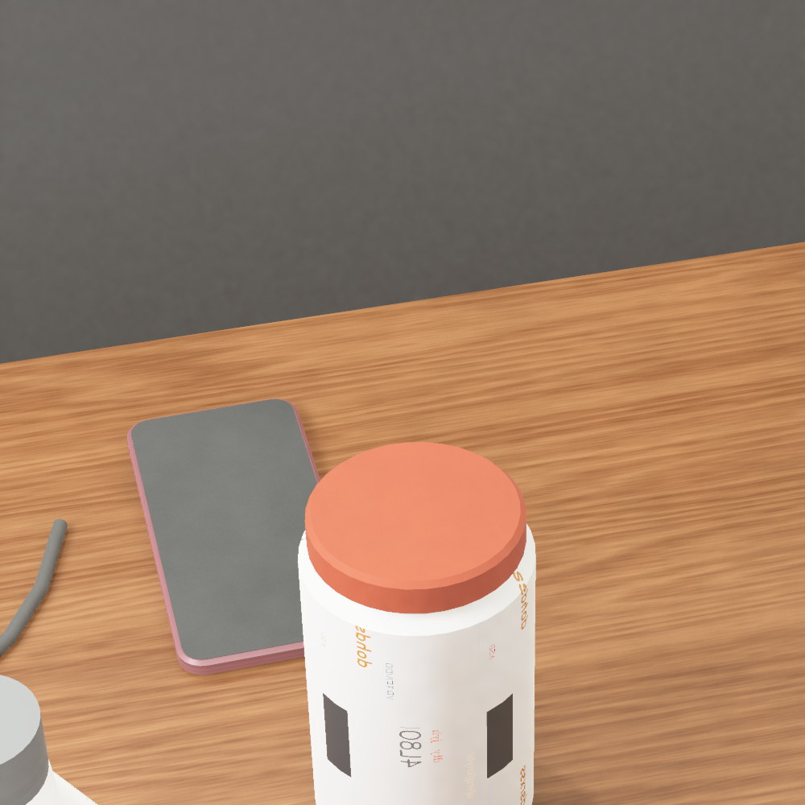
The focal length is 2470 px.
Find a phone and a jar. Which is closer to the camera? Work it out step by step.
Phone: at (227, 529), depth ≈ 104.1 cm
Jar: at (419, 630), depth ≈ 82.0 cm
Comparison: 82.0 < 104.1
Answer: jar
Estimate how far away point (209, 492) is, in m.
1.06
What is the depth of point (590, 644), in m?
0.99
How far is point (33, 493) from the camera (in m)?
1.07
